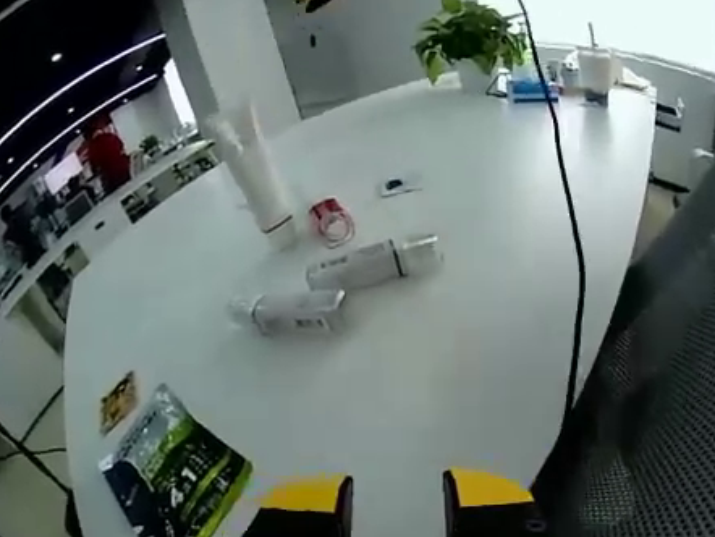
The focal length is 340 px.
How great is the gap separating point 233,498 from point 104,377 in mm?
290

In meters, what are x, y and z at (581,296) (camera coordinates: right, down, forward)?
(0.173, 0.017, 0.225)

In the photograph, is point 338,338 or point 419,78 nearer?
point 338,338

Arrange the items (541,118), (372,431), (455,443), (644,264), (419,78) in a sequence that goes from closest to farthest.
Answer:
(455,443) → (372,431) → (644,264) → (541,118) → (419,78)

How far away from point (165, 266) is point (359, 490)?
19.78 inches

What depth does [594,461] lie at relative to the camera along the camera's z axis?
0.438ft

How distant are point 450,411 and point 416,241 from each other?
154mm

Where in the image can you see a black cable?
[558, 149]

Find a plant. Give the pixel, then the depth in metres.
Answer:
[466, 31], 0.867 metres

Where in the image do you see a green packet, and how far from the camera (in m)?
(177,476), 0.198 m

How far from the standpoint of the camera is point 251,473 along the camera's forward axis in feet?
0.625

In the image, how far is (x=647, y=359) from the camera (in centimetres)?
15.9

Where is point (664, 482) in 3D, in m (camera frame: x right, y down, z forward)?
(0.146, 0.097, 0.088)

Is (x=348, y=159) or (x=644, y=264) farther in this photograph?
(x=348, y=159)

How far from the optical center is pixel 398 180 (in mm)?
480

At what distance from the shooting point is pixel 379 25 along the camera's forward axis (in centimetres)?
239.6

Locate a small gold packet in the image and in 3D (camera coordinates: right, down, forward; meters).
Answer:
(118, 400), at (-0.271, 0.131, 0.291)

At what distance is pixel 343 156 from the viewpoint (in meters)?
0.673

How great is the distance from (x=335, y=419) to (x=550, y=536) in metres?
0.172

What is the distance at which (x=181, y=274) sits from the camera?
1.533ft

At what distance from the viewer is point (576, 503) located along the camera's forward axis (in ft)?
0.391

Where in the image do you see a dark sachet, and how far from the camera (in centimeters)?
(397, 185), 47.0 centimeters

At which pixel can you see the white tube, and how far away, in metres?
(261,169), 0.363 metres
